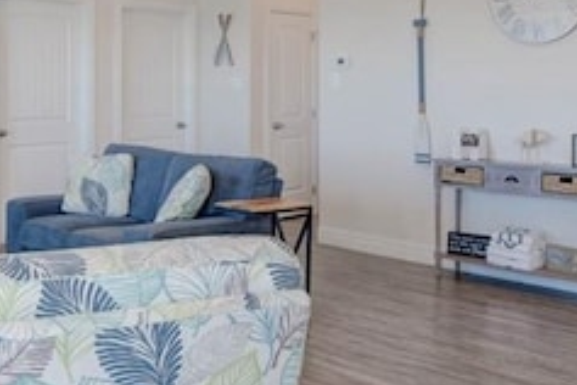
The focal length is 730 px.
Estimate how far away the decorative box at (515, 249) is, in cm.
463.7
